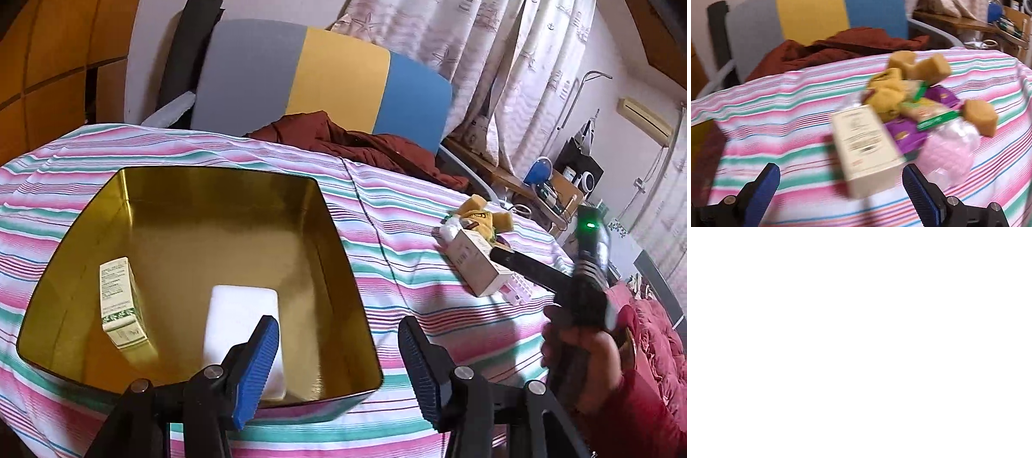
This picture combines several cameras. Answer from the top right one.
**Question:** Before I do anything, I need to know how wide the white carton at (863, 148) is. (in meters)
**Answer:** about 0.055 meters

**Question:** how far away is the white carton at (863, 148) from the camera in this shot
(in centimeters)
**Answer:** about 15.9 centimeters

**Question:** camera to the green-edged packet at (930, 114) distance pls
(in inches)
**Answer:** about 7.4 inches

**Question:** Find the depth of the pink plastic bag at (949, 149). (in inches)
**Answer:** about 6.0 inches

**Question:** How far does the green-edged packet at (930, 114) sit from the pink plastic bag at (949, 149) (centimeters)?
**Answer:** about 5.3 centimeters

